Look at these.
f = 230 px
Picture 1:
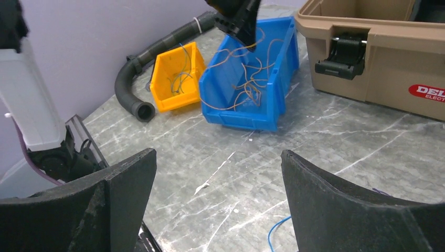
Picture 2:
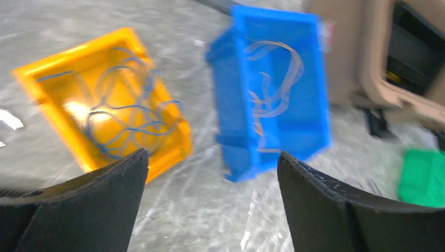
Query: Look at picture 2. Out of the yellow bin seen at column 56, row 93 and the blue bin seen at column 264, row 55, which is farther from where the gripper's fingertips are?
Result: the blue bin
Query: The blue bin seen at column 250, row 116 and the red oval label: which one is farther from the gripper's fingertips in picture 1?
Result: the red oval label
